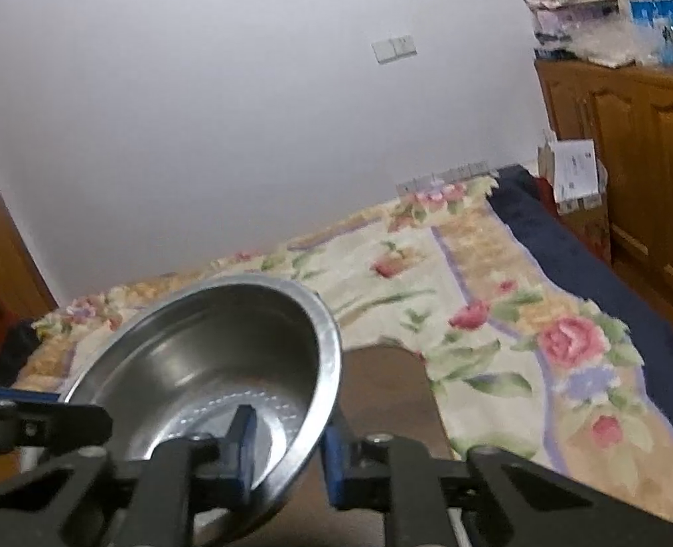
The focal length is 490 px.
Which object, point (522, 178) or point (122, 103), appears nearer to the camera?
point (522, 178)

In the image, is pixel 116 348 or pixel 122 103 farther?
pixel 122 103

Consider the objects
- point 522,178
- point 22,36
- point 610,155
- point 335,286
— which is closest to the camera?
point 335,286

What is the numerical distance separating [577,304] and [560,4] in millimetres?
1306

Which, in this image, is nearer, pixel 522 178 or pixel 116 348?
pixel 116 348

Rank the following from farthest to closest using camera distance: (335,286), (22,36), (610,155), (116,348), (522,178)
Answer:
(22,36)
(610,155)
(522,178)
(335,286)
(116,348)

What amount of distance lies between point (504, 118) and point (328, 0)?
831mm

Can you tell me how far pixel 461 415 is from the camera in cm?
59.9

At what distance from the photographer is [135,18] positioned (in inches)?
64.33

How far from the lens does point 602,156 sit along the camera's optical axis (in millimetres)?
1487

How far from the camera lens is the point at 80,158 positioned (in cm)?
184.7

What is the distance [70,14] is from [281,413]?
2098 millimetres

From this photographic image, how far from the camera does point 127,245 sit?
201.8 cm

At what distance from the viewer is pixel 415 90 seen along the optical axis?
1815mm

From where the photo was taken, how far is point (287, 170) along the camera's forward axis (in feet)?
6.316

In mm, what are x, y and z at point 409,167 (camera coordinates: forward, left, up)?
(1935, -297, 424)

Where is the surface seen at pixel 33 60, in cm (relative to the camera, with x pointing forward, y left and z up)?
(165.5, 125.2, 93.3)

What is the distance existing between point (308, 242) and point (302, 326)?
113.3 centimetres

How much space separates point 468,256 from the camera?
37.61 inches

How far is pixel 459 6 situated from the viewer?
1.676m

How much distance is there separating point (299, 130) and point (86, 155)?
0.904m

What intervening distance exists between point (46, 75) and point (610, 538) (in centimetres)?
223.4

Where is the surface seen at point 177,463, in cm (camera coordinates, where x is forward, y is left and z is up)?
(8.3, 2.9, -3.5)
